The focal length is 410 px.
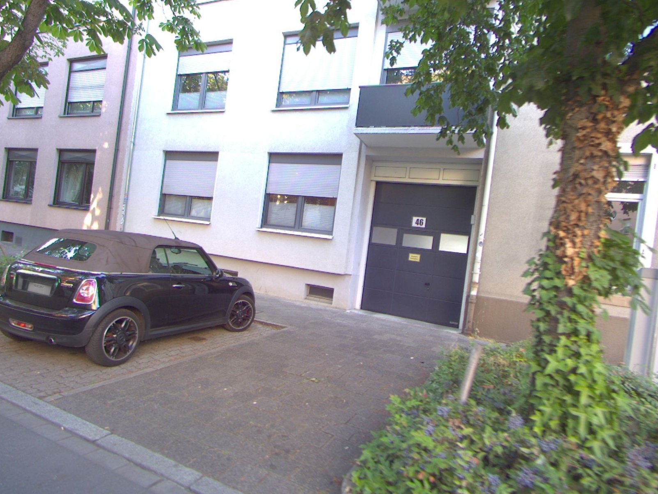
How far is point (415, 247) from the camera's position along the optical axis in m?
9.46

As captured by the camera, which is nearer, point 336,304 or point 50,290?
point 50,290

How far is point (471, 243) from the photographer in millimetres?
8789

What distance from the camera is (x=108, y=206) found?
41.4 feet

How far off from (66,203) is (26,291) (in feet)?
37.7

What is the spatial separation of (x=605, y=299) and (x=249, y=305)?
5.33 metres

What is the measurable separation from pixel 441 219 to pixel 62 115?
13.5m

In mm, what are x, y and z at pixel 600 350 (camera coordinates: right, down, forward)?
(1622, 593, 2405)

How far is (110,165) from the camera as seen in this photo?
42.5 feet

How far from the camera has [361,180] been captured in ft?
30.9

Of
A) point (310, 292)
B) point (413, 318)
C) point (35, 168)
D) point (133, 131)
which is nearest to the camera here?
point (413, 318)

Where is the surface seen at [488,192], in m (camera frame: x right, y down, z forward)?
(3.19, -1.05, 8.11)

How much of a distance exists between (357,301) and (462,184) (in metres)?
3.54

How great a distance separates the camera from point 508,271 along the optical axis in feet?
26.2

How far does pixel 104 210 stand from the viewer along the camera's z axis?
42.6 ft

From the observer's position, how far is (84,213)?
13355 millimetres

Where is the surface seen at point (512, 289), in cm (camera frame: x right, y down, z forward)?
(361, 81, 794)

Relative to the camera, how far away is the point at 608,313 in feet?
7.87

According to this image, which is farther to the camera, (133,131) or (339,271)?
(133,131)

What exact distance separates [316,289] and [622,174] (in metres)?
7.78

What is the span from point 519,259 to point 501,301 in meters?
0.86

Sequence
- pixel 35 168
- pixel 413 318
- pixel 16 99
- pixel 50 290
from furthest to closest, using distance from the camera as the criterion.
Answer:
1. pixel 35 168
2. pixel 413 318
3. pixel 16 99
4. pixel 50 290

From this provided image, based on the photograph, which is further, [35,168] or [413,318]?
[35,168]
